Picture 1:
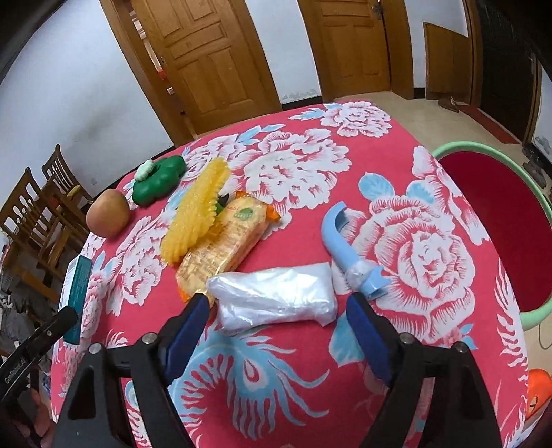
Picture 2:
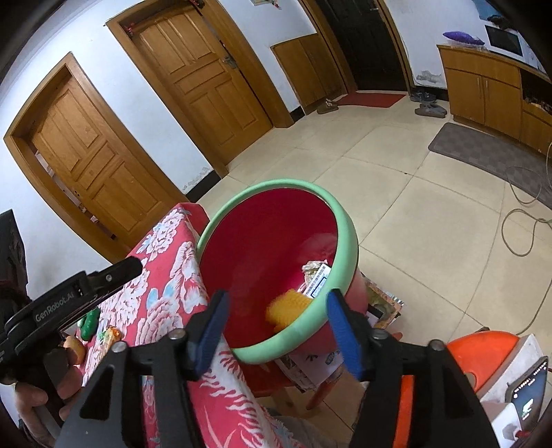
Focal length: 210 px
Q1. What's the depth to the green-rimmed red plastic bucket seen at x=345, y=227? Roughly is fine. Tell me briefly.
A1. Around 20 centimeters.

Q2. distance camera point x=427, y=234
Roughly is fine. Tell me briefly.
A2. Roughly 66 centimeters from the viewpoint.

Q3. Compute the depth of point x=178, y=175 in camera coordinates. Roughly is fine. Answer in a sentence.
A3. It's about 165 centimeters away.

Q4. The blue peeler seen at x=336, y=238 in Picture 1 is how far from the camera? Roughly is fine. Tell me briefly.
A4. Estimated at 13 centimeters.

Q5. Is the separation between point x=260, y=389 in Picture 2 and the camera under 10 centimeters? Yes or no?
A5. no

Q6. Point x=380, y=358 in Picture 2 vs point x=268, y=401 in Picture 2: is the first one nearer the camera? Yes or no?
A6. yes

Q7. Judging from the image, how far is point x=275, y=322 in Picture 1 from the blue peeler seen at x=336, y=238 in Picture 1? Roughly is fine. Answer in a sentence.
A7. The distance is about 6 centimeters.

